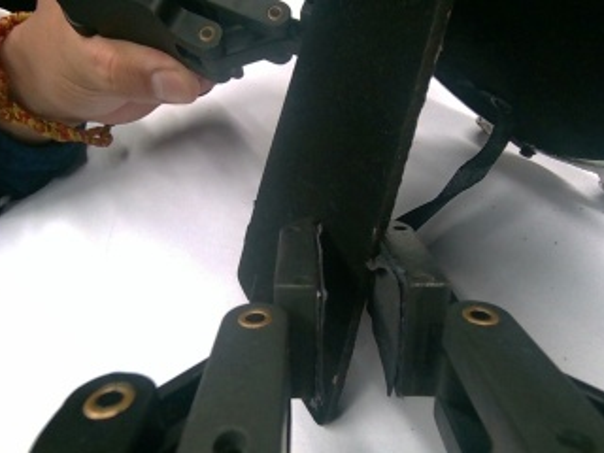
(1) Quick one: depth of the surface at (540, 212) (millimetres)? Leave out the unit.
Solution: 148
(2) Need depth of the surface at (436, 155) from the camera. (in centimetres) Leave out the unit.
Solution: 17.6
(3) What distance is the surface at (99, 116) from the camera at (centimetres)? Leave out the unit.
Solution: 21.4
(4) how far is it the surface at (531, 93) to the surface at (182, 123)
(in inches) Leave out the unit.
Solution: 7.7
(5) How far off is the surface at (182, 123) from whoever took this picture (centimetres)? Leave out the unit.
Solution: 25.6
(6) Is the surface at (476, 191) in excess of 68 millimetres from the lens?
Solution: yes
